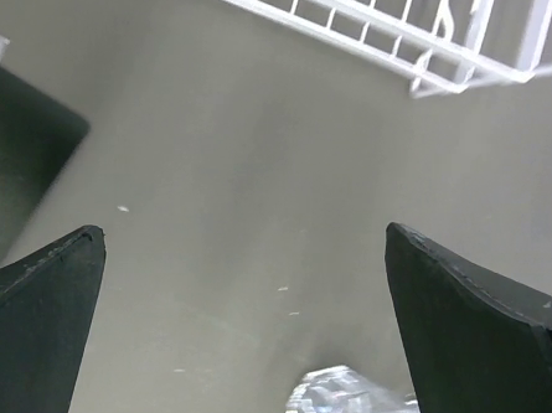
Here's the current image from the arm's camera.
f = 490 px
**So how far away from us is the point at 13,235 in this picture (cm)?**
29 centimetres.

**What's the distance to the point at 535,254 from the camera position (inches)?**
18 inches.

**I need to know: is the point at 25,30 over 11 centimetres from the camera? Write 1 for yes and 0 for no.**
1

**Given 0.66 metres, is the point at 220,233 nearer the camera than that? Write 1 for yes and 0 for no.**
1

